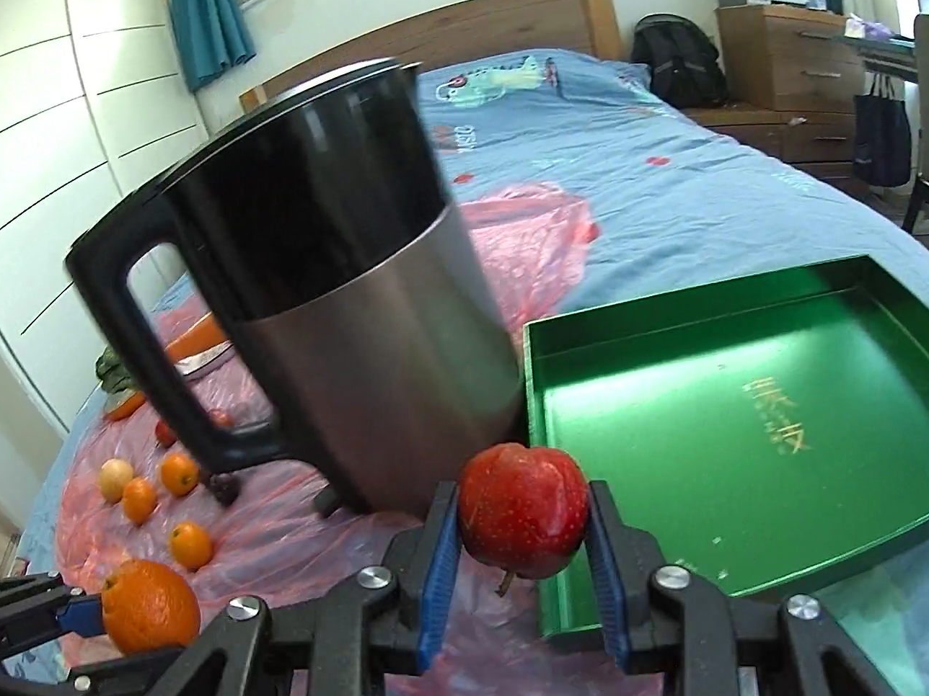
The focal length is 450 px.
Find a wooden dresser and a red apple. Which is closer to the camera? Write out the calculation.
Wooden dresser: pixel (786, 61), depth ≈ 105.1 cm
Red apple: pixel (522, 508), depth ≈ 10.0 cm
Depths: 10.0 < 105.1
Closer to the camera: red apple
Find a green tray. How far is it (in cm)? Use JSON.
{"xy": [772, 442], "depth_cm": 22.6}
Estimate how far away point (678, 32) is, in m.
1.23
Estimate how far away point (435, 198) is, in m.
0.18
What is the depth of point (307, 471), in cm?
30.3
